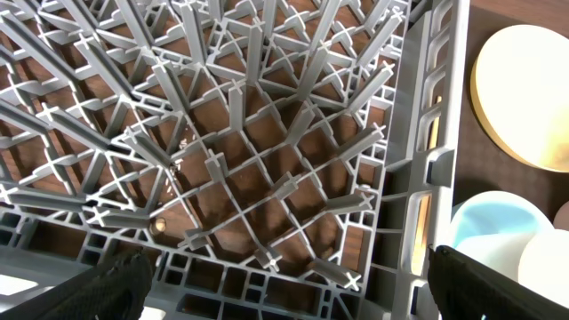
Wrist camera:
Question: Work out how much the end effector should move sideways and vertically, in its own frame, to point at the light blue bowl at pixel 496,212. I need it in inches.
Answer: right by 7.9 in, then down by 3.7 in

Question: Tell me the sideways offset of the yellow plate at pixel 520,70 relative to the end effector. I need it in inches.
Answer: right by 11.4 in

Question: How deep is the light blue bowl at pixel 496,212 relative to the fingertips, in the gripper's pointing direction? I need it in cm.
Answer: 15.2 cm

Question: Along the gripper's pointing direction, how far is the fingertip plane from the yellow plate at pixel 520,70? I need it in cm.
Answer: 29.6 cm

